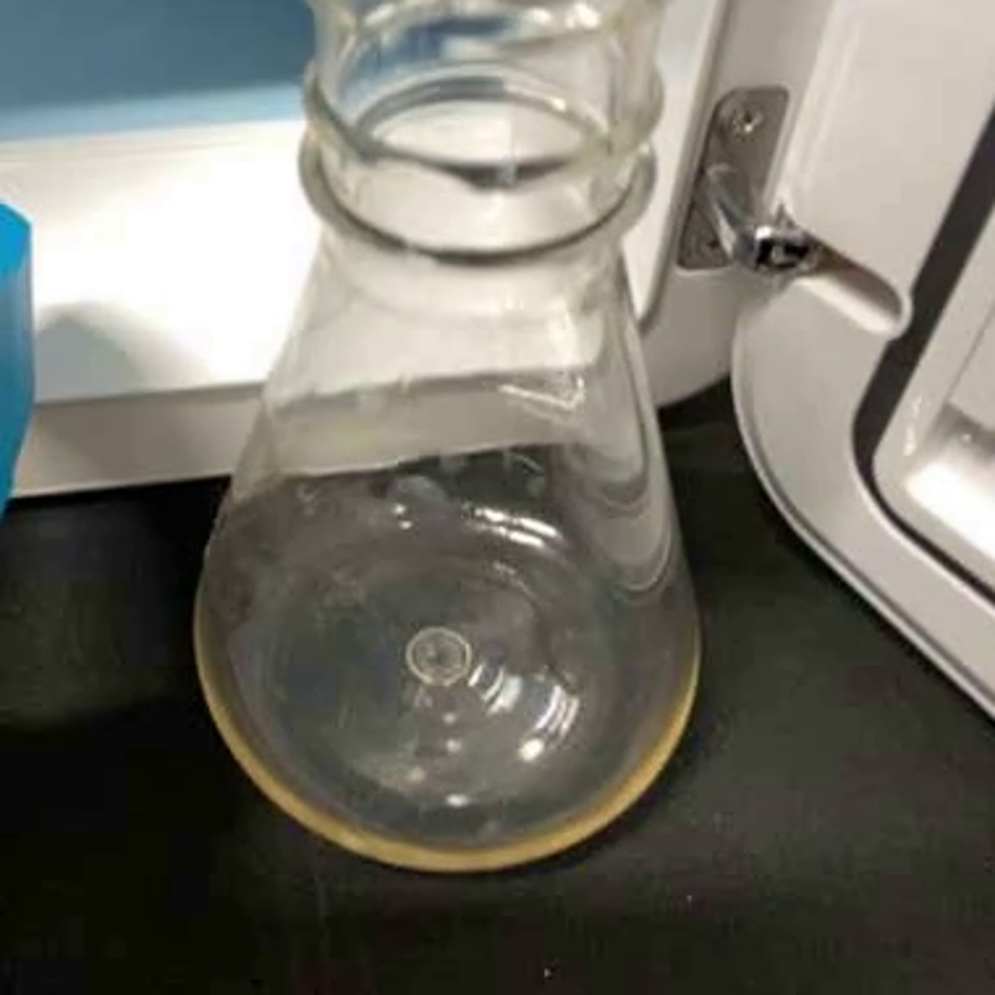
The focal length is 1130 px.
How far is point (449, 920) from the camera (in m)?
0.172
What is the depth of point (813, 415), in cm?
19.9
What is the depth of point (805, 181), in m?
0.180
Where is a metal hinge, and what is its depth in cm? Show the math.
Location: (734, 229)
Endpoints: (750, 90), (750, 268)
Apparent span = 268 - 90 = 178 px
True span ≈ 2.9 cm
Distance from the camera = focal length × true span / apparent span = 1130 × 2.9 / 178 = 18.4 cm
